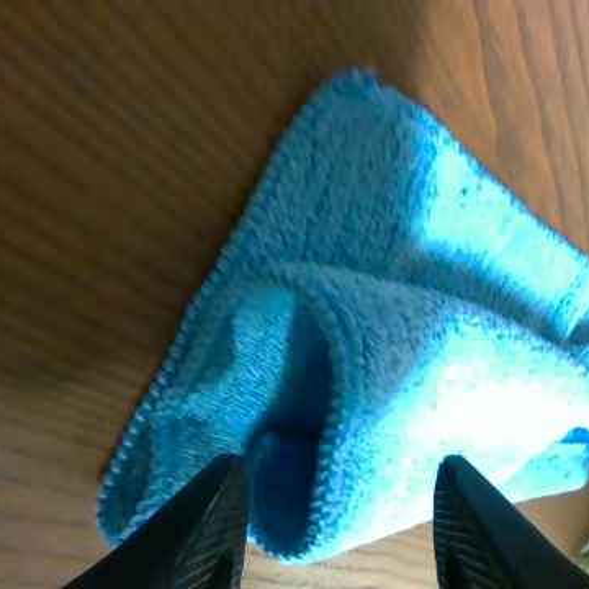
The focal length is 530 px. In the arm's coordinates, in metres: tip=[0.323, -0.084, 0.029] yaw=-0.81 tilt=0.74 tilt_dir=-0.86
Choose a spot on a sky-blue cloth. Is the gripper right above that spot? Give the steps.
Sky-blue cloth: pixel (406, 334)
Spot straight below the gripper: (249, 411)
Error right in the image ≈ 0.034 m
Error up in the image ≈ 0.010 m
Image right, in the arm's axes = (cos(yaw), sin(yaw)) = (cos(-0.81), sin(-0.81)) = (0.689, -0.724)
Image up, in the arm's axes = (-sin(yaw), cos(yaw)) = (0.724, 0.689)
Move = error right × image right + error up × image up = 0.034 × (0.689, -0.724) + 0.010 × (0.724, 0.689) = (0.031, -0.018) m
New position = tip + move = (0.323, -0.084) + (0.031, -0.018) = (0.354, -0.102) m
Distance to move = √(0.031² + (-0.018)²) = 0.036 m
Lined up (within 0.02 m)? 0.036 ≥ 0.02, so no
